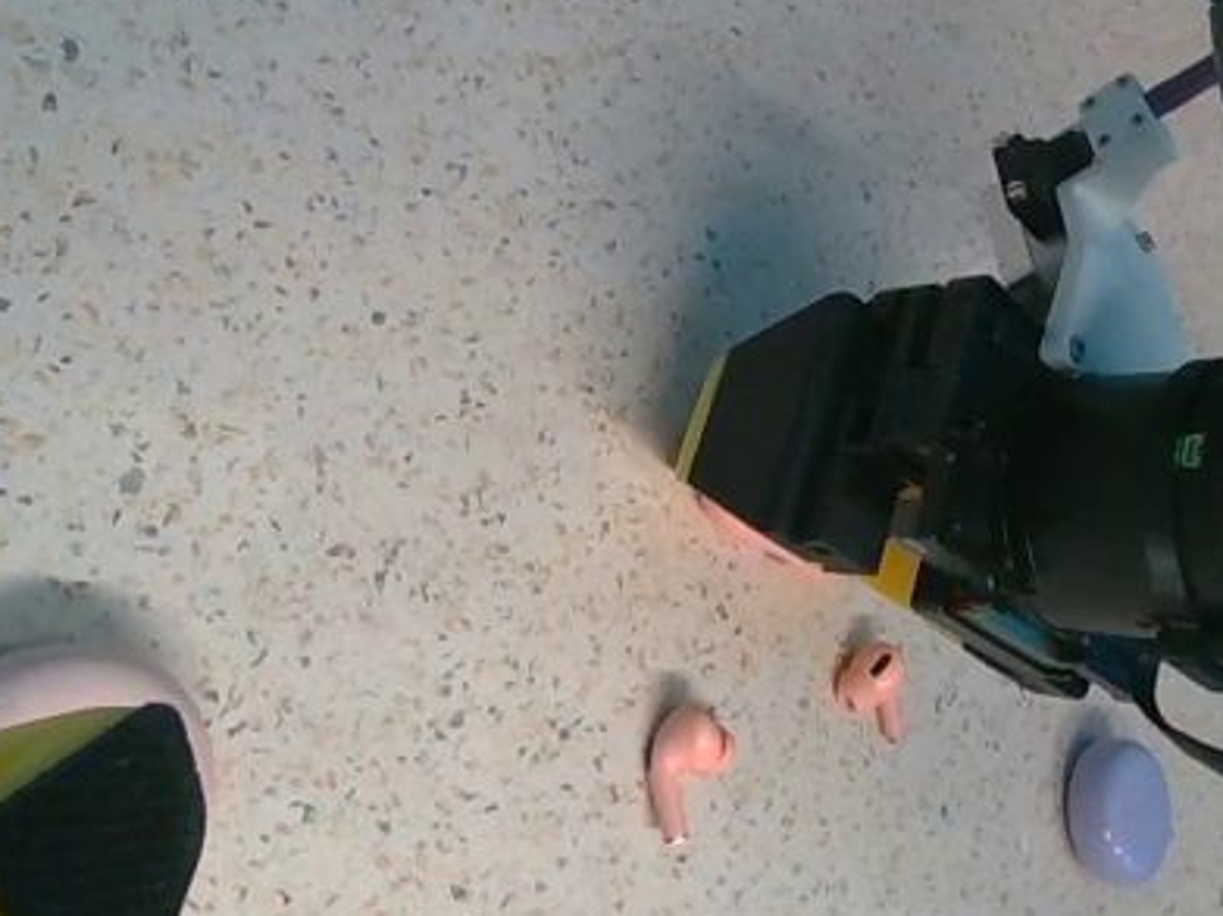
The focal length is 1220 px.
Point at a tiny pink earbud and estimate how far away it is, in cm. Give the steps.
Position in the image: (692, 745)
Endpoints: (653, 816), (712, 716)
Size in the image = √((712 - 653)² + (816 - 716)²) = 116 px
True size ≈ 2.8 cm
Distance from the camera = focal length × true size / size in the image = 1220 × 2.8 / 116 = 29.4 cm
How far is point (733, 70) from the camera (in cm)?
37.2
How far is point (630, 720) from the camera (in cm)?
29.9
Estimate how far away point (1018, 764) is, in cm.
40.9
